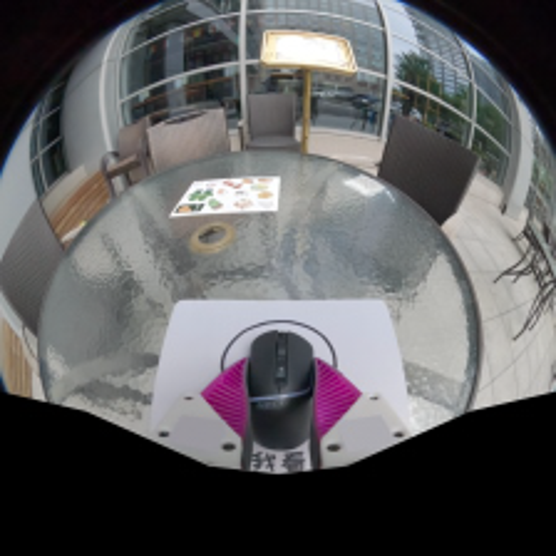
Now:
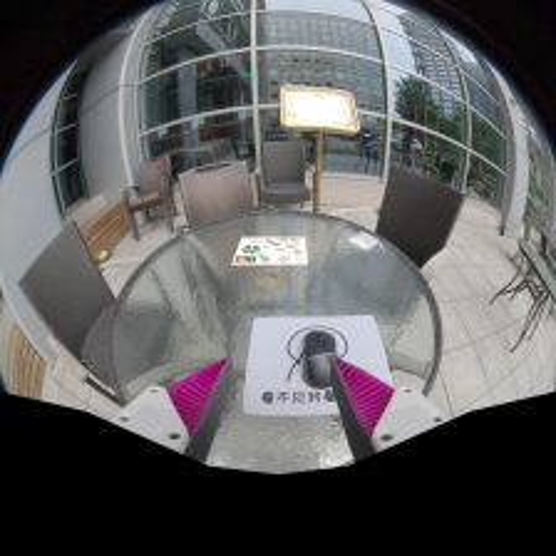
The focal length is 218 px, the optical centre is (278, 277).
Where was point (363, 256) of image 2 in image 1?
[363, 205]
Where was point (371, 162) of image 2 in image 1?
[368, 124]
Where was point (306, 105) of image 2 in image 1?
[292, 46]
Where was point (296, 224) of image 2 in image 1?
[273, 165]
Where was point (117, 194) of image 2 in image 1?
[96, 163]
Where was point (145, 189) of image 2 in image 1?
[123, 154]
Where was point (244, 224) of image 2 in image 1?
[205, 168]
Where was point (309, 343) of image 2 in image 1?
[253, 364]
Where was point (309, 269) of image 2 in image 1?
[279, 217]
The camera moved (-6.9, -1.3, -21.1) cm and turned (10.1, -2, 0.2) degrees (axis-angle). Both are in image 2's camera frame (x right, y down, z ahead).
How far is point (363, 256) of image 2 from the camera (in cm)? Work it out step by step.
In image 1: (363, 205)
Lens distortion: too large to triangulate
Depth by eye: about 62.8 cm
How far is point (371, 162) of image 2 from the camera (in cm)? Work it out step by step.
In image 1: (368, 124)
Lens distortion: too large to triangulate
Depth by eye: about 268.6 cm
